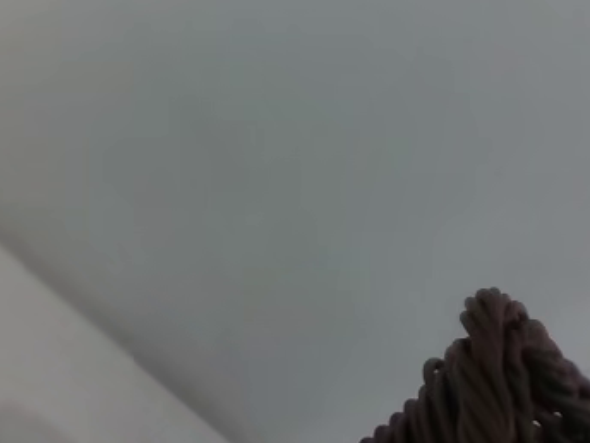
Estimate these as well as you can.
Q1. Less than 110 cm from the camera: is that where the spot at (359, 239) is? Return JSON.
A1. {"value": true}

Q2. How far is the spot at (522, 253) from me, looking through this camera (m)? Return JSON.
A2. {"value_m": 0.485}

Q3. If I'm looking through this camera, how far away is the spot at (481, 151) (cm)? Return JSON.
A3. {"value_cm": 44.2}

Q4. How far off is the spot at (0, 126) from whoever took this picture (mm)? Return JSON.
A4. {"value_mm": 372}

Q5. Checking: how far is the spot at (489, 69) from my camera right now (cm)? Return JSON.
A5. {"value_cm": 41.8}

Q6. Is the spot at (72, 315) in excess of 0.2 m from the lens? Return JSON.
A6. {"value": true}

